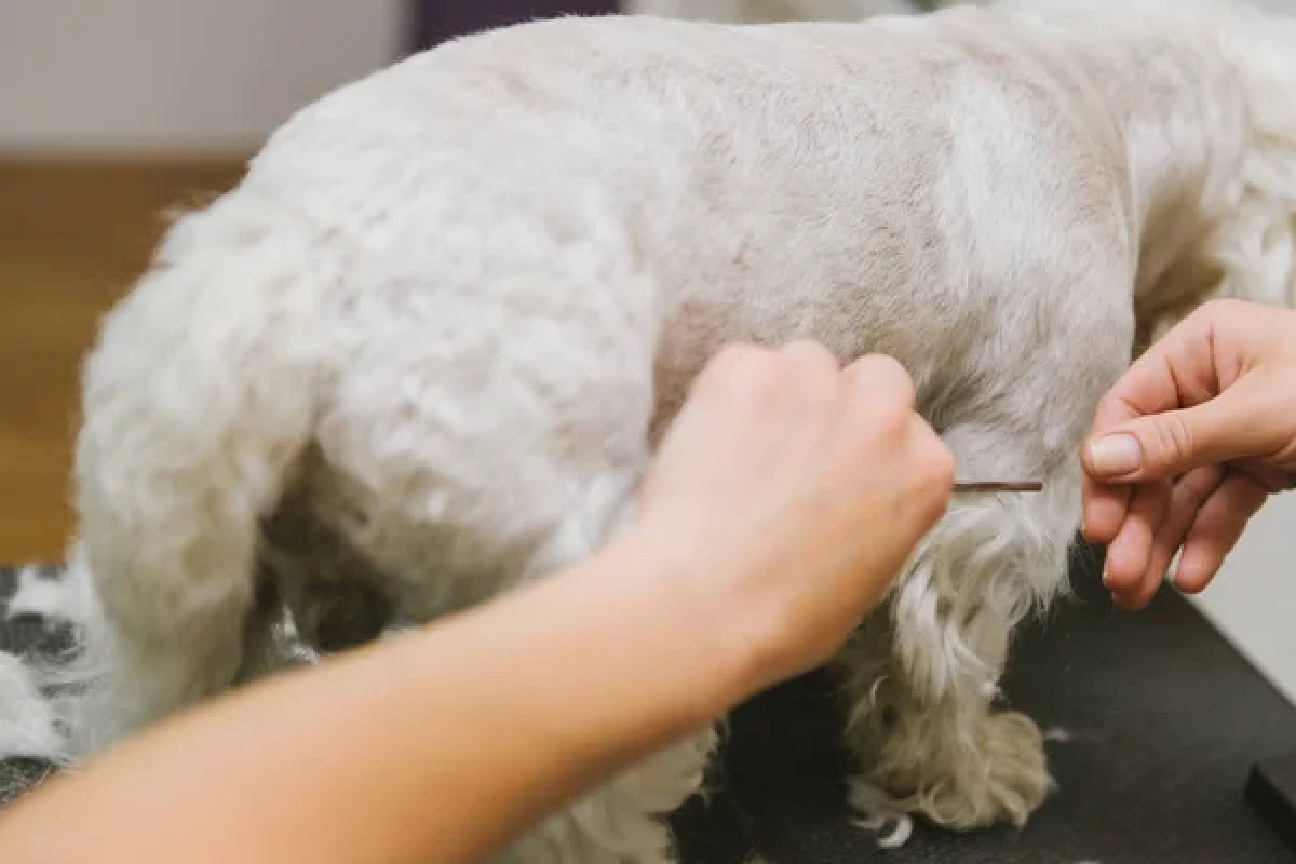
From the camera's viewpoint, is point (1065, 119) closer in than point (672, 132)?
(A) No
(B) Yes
A
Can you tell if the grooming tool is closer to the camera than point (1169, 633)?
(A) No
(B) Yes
B
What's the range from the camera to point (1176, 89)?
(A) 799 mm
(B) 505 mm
A
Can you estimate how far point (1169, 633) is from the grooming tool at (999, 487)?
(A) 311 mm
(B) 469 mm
A
